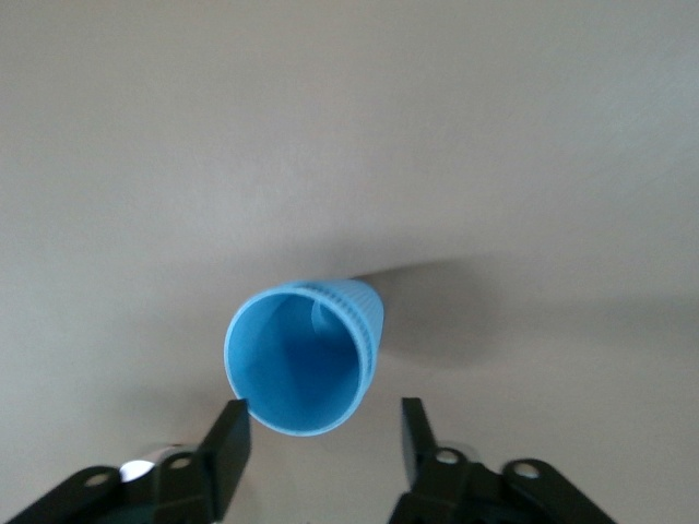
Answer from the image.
the point at [511, 64] range from camera (centimeters) = 28.1
the point at [600, 190] z distance from camera (centimeters) = 27.7
the point at [39, 240] distance from viewpoint (centimeters) = 45.3
straight-line distance the point at [365, 442] to the point at [600, 190] (centimeters) = 27.4
depth reading for the point at [275, 440] (centimeters) = 40.2
spatial distance the point at [381, 348] to the point at [484, 266] (centimeters) = 10.6
